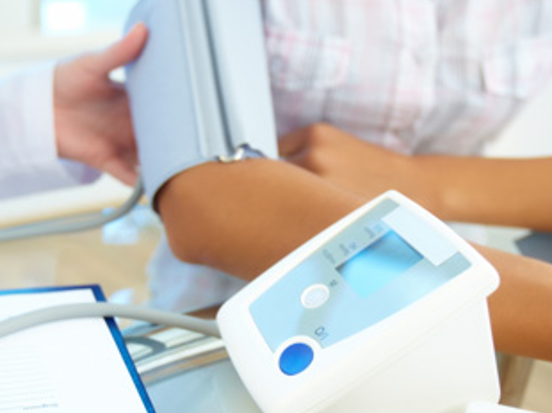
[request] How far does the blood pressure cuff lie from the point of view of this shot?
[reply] approximately 61.9 centimeters
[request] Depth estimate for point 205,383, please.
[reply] approximately 51.8 centimeters
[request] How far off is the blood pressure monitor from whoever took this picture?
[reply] approximately 42.7 centimeters
